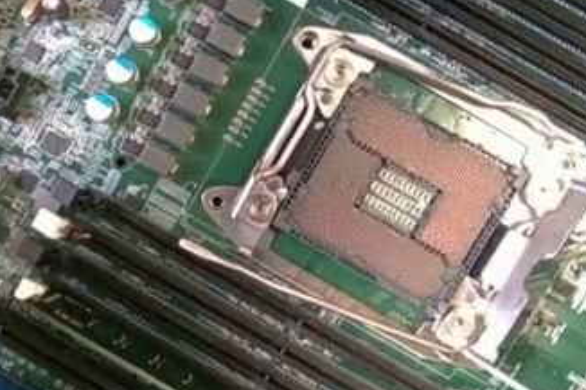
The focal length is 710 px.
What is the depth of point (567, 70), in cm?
20.4
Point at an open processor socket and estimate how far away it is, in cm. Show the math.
Position in the image: (405, 195)
Edge pixels: (276, 131), (549, 257)
Span in pixels = √((549 - 276)² + (257 - 131)²) = 301 px
Actual span ≈ 8.7 cm
Depth = focal length × actual span / span in pixels = 710 × 8.7 / 301 = 20.5 cm
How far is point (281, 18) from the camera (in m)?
0.21
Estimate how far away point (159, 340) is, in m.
0.22
